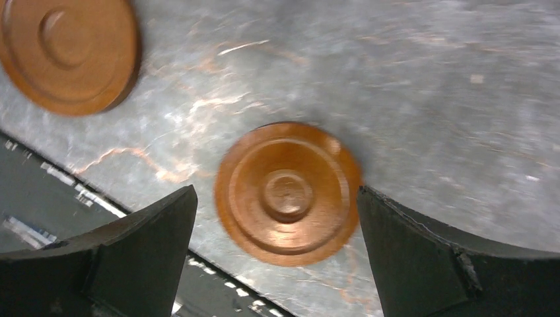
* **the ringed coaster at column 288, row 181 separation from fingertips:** 2 inches
